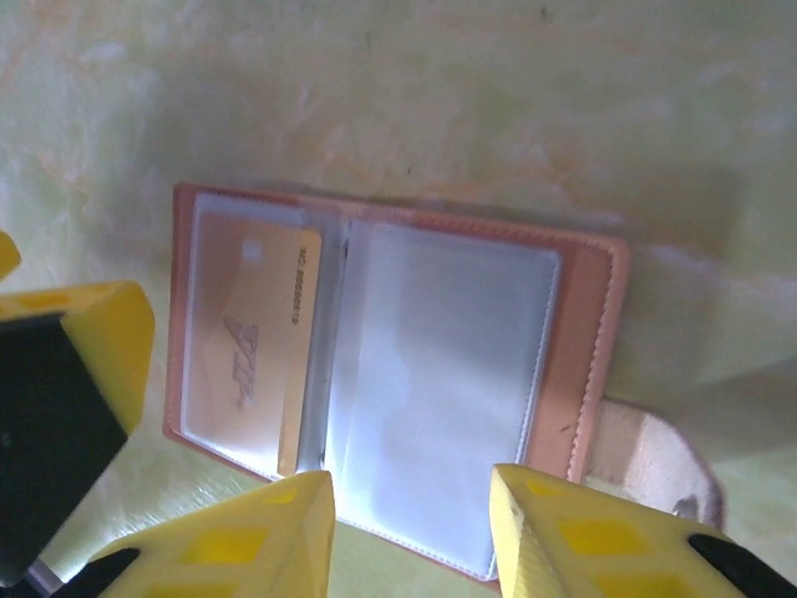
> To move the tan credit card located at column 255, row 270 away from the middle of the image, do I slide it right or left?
left
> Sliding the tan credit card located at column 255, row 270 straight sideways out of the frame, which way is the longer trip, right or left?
right
